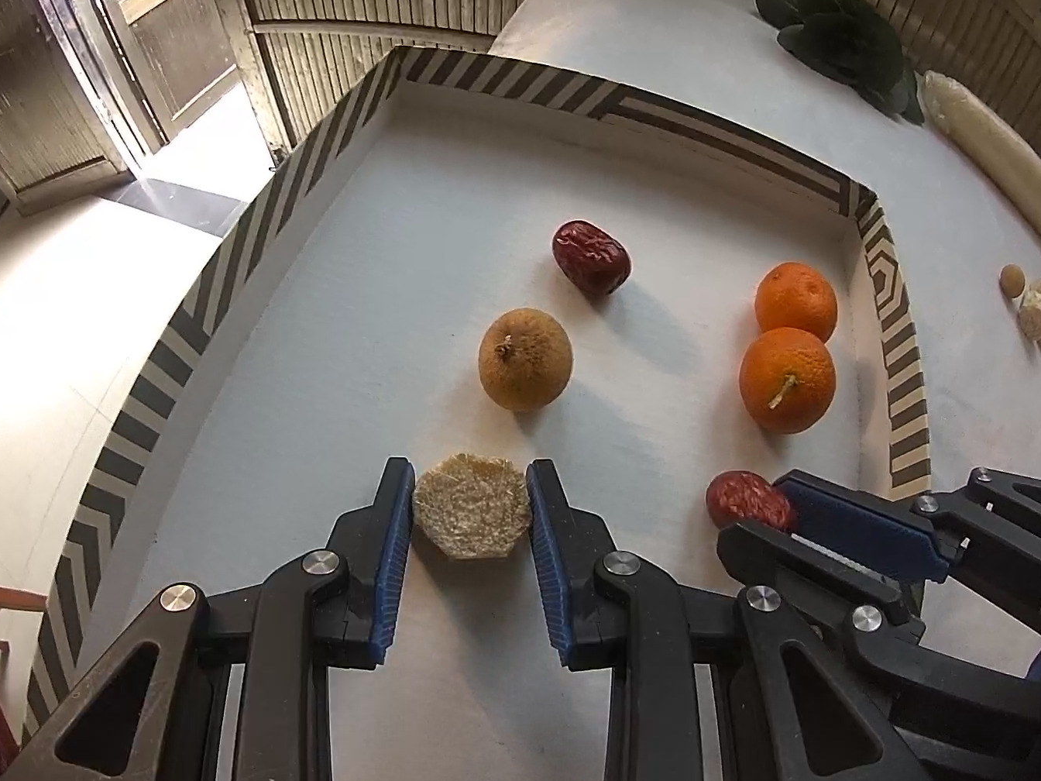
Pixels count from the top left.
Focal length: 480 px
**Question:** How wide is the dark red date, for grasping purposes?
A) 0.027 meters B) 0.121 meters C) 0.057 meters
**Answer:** A

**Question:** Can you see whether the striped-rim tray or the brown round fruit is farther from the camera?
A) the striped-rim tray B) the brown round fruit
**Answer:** A

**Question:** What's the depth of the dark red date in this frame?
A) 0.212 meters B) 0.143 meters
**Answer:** B

